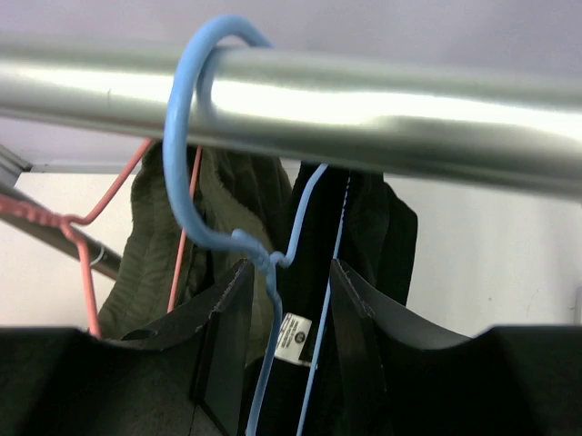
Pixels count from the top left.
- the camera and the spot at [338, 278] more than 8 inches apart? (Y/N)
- N
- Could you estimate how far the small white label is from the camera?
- Roughly 10 inches from the viewpoint.
